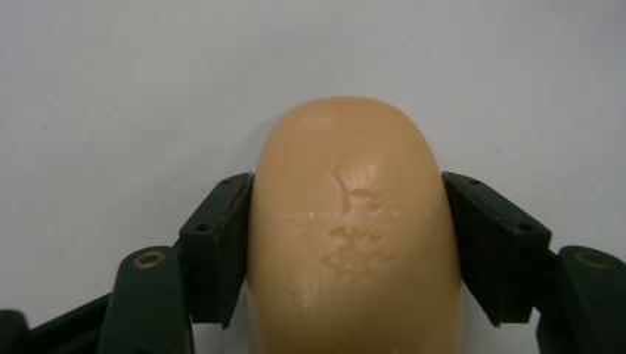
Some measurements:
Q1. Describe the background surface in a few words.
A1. A plain, pale grey-white surface.

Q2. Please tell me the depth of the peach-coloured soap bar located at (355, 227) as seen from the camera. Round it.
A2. 7 centimetres

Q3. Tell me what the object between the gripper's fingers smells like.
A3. I can't tell what it smells like from a photo.

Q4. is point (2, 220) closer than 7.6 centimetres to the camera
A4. no

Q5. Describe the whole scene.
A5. A smooth, rounded, peach-coloured object that looks like a bar of soap sits between two dark gripper fingers. Its top has faint embossed characters and a thin line running across it. Behind it is a plain, pale grey-white surface.

